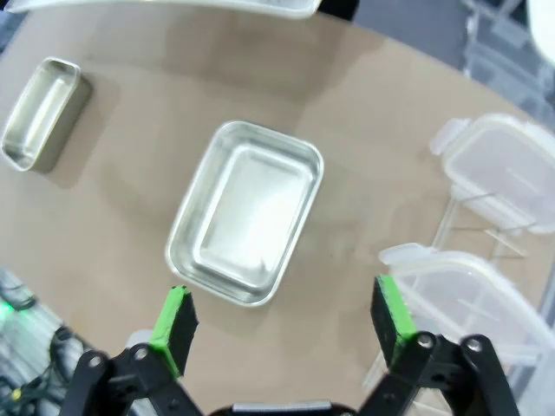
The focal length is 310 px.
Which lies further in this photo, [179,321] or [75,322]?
[75,322]

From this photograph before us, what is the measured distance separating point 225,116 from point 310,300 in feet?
0.843

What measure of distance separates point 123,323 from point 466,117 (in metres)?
0.556

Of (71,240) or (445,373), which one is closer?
(445,373)

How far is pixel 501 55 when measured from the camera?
116.8 centimetres

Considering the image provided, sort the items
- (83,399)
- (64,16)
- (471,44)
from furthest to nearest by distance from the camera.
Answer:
(471,44) > (64,16) > (83,399)

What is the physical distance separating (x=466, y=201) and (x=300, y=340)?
27.3cm

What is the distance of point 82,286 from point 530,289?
0.647 m

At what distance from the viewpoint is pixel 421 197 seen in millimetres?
366

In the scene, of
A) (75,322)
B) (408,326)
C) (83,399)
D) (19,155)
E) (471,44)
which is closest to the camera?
(83,399)

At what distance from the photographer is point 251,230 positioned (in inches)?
14.96

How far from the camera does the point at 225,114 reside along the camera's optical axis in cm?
39.9

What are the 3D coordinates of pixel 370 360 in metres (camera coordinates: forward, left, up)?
(0.354, -0.115, -0.181)

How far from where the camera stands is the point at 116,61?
0.430 meters

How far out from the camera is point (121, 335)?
38.5 centimetres

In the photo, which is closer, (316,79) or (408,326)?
(408,326)

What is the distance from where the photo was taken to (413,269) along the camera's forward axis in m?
0.259

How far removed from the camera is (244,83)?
1.318 ft

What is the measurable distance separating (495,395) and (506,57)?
1.788m

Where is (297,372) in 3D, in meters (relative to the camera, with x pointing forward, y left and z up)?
(0.361, -0.024, -0.195)

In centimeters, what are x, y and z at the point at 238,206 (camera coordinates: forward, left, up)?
(38.5, 4.9, 1.1)

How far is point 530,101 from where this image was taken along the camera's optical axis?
3.715 ft

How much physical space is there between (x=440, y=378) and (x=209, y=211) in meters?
0.338
